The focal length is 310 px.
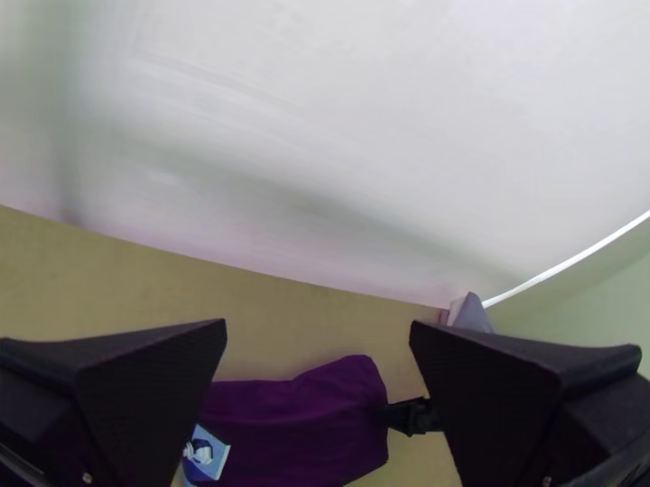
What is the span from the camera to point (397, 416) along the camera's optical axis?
39.1 centimetres

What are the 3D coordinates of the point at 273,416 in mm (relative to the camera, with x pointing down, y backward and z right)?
(228, -362, -67)

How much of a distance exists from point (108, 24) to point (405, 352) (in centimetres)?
70.7

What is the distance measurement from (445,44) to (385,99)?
3.88 inches

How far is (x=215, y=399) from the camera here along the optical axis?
13.42 inches

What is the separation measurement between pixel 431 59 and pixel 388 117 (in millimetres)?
95

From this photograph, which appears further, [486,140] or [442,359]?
[486,140]

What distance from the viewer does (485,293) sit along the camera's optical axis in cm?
102.9

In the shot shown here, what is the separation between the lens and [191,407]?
2.99 inches

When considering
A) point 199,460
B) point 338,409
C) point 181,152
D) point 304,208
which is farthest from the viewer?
point 304,208

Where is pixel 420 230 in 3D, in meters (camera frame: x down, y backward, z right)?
(-0.026, -0.599, 0.189)

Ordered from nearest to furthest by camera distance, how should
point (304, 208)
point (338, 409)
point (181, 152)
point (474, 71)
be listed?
1. point (474, 71)
2. point (181, 152)
3. point (338, 409)
4. point (304, 208)

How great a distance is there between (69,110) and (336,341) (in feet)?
1.742

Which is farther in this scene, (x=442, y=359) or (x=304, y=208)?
(x=304, y=208)

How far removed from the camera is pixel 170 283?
0.392 metres

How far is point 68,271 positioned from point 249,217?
0.296m

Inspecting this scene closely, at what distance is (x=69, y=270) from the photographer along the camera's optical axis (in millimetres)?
305

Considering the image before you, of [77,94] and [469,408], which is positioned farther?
[77,94]

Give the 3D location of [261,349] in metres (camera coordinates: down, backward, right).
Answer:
(0.154, -0.429, -0.092)

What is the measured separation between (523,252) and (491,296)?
373 millimetres

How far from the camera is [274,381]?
15.99 inches

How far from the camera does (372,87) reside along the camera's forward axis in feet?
1.032

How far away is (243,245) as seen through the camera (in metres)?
0.564
